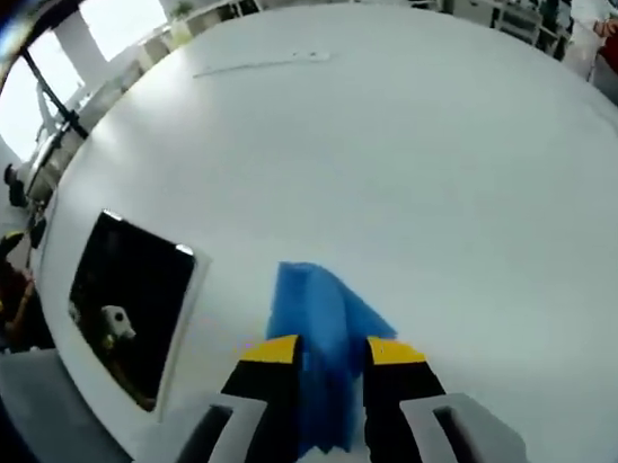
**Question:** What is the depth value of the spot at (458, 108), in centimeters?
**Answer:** about 21.6 centimeters

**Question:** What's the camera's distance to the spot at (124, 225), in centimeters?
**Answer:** about 21.8 centimeters

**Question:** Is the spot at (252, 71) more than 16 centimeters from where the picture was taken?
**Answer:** yes

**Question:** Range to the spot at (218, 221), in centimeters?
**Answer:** about 19.9 centimeters

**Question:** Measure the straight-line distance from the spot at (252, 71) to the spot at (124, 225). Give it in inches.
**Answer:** about 12.2 inches

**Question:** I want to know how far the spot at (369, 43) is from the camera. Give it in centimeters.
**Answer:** about 32.6 centimeters

